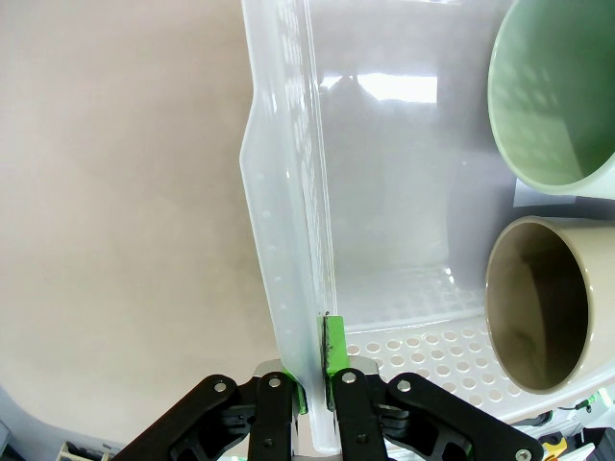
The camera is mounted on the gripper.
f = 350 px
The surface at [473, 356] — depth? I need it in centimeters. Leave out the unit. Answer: 18.6
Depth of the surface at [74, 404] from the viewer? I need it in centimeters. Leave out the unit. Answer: 26.9
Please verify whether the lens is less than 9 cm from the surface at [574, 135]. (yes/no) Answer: No.
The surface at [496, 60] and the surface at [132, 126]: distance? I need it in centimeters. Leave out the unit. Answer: 18.4
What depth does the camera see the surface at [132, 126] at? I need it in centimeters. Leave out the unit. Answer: 15.0
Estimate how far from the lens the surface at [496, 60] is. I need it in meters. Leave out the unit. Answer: 0.141
